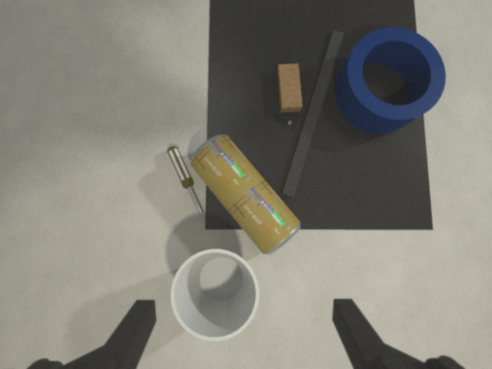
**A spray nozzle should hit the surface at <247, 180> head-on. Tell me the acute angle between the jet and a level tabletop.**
71°

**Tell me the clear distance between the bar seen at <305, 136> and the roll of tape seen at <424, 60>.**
8 mm

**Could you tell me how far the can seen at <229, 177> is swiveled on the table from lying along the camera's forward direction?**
44°

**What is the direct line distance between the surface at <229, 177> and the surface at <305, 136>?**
116 mm

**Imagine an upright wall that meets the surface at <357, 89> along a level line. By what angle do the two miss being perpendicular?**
1°

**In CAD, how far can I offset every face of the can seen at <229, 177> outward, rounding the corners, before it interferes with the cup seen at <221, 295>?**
23 mm

